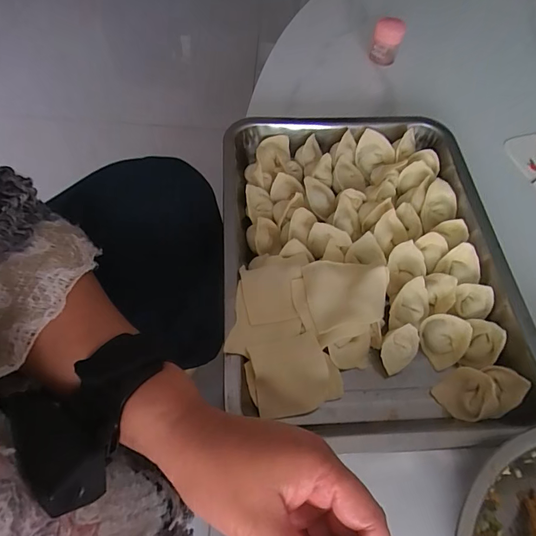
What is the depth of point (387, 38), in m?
0.543
